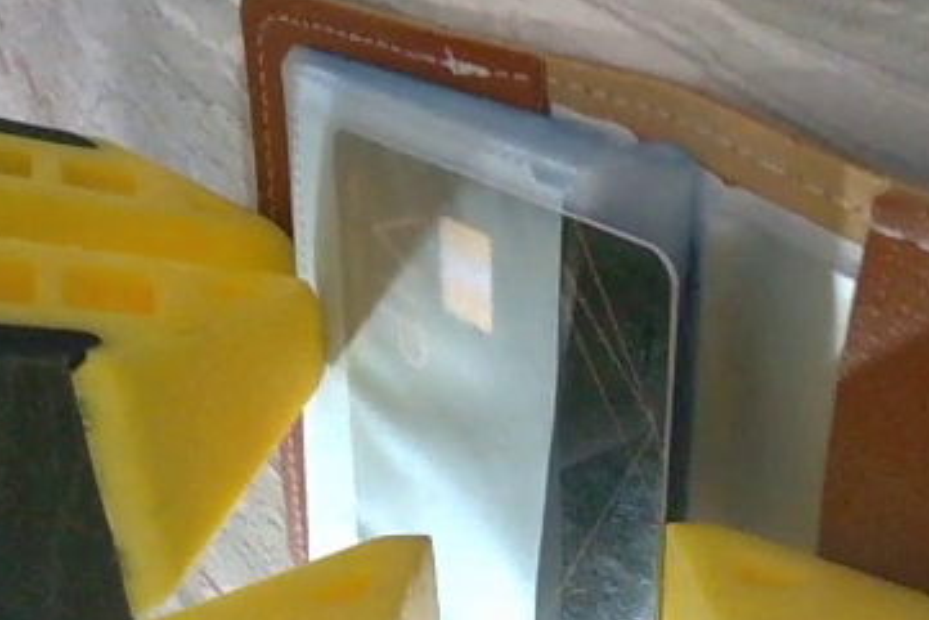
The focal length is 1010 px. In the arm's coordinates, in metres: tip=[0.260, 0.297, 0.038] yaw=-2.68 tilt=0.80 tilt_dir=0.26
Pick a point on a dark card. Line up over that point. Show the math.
Dark card: pixel (613, 428)
Spot straight below the gripper: (625, 527)
Offset right in the picture ≈ -0.002 m
Offset up in the picture ≈ 0.010 m
Picture right, in the arm's axes = (cos(yaw), sin(yaw)) = (cos(-2.68), sin(-2.68)) = (-0.895, -0.445)
Picture up, in the arm's axes = (-sin(yaw), cos(yaw)) = (0.445, -0.895)
Move = offset right · picture right + offset up · picture up = -0.002 · (-0.895, -0.445) + 0.010 · (0.445, -0.895) = (0.006, -0.008) m
Target = tip + move = (0.260, 0.297) + (0.006, -0.008) = (0.266, 0.289) m
Distance to move = √(0.006² + (-0.008)²) = 0.010 m
Lined up before moving (within 0.02 m)? 0.010 < 0.02, so yes
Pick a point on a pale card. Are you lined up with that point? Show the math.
Pale card: pixel (446, 351)
Spot straight below the gripper: (625, 527)
Offset right in the picture ≈ -0.027 m
Offset up in the picture ≈ 0.010 m
Picture right, in the arm's axes = (cos(yaw), sin(yaw)) = (cos(-2.68), sin(-2.68)) = (-0.895, -0.445)
Picture up, in the arm's axes = (-sin(yaw), cos(yaw)) = (0.445, -0.895)
Move = offset right · picture right + offset up · picture up = -0.027 · (-0.895, -0.445) + 0.010 · (0.445, -0.895) = (0.029, 0.003) m
Target = tip + move = (0.260, 0.297) + (0.029, 0.003) = (0.289, 0.300) m
Distance to move = √(0.029² + 0.003²) = 0.029 m
Lined up (within 0.02 m)? 0.029 ≥ 0.02, so no
